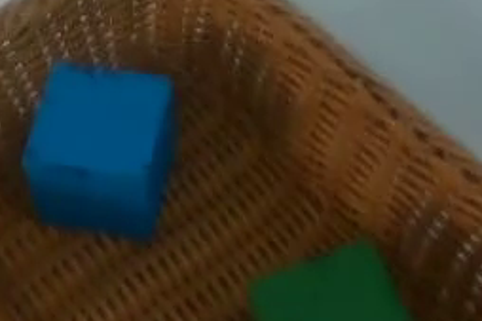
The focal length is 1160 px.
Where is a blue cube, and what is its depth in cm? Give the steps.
Location: (101, 143)
Edges: (87, 229), (111, 71)
Apparent size = sqrt((111 - 87)^2 + (229 - 71)^2) = 160 px
Real size ≈ 6.6 cm
Distance = focal length * real size / apparent size = 1160 * 6.6 / 160 = 47.9 cm
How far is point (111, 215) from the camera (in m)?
0.473
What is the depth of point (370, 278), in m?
0.418
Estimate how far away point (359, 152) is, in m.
0.472
